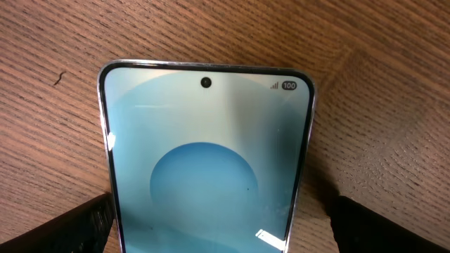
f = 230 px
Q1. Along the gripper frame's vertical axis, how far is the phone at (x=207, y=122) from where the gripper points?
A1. 3.7 centimeters up

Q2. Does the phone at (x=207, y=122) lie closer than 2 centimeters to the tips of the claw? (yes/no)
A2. no

